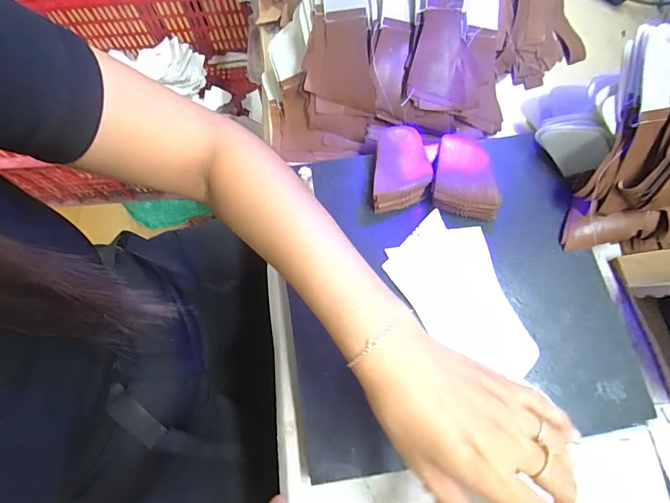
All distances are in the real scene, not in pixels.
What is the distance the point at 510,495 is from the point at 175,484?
1.197 ft

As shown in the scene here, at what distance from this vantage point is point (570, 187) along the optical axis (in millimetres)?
394

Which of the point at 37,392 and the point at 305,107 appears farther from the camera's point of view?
the point at 305,107

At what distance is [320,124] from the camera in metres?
0.427

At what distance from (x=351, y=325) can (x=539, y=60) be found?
44.2 centimetres

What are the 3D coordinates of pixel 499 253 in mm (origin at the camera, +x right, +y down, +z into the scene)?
(165, 2, 371)

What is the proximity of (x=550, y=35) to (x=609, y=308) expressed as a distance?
0.357 m

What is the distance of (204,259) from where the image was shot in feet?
1.801

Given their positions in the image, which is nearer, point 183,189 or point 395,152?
point 183,189

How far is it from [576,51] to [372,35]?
0.284m

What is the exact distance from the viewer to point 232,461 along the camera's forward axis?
46.8cm

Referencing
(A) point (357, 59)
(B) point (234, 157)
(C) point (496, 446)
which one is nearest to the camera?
(C) point (496, 446)

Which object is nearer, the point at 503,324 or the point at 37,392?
the point at 37,392

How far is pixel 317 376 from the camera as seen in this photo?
0.338 meters

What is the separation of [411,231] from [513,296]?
116 mm

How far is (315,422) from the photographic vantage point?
12.71 inches

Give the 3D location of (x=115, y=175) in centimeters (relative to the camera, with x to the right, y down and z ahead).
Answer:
(-15.1, -5.2, 25.5)

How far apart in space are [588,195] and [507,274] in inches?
4.17

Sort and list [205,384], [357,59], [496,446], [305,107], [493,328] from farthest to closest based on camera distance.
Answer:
[205,384]
[305,107]
[357,59]
[493,328]
[496,446]

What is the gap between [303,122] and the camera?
0.435 metres

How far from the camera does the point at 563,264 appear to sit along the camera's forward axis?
36.7cm

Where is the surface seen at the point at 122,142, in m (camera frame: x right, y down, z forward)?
(-0.134, -0.069, 0.233)

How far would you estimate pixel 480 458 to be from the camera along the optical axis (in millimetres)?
196
